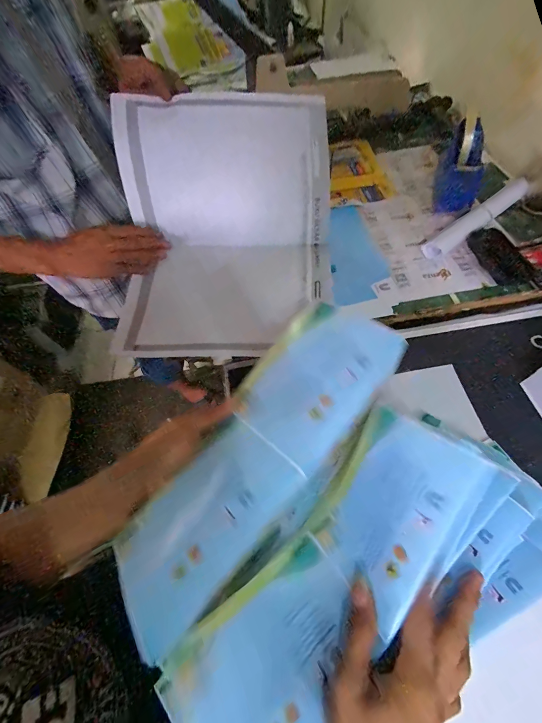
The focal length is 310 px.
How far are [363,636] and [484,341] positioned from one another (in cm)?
44.0

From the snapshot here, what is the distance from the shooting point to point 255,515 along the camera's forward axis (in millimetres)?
292

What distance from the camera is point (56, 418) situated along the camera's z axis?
1011 millimetres

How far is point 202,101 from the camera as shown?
1.616 ft

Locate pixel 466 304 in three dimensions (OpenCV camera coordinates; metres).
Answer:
(0.307, -0.089, 0.491)

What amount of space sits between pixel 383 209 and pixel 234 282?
1.120ft

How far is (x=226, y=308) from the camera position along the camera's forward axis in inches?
22.71

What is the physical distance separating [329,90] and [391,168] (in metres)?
0.250

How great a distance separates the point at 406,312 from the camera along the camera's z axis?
0.479 m

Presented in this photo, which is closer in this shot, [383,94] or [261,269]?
[261,269]

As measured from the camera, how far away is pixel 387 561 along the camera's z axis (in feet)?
0.828

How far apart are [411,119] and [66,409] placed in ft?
4.369

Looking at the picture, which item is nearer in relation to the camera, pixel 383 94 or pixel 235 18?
pixel 383 94

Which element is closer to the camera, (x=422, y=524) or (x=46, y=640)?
(x=422, y=524)

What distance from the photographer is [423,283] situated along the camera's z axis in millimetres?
505

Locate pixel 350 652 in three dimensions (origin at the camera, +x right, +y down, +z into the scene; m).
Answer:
(0.060, 0.219, 0.235)

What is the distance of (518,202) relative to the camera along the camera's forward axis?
1.902 feet

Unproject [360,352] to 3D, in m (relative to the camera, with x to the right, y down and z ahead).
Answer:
(0.086, -0.009, 0.298)

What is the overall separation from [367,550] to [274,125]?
64.4 cm

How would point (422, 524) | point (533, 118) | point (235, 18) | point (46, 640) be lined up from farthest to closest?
point (235, 18) > point (533, 118) > point (46, 640) > point (422, 524)

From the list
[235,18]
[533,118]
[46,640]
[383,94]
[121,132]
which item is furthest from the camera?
[235,18]

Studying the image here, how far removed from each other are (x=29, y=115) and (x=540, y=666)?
33.57 inches

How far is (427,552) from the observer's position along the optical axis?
23.6cm
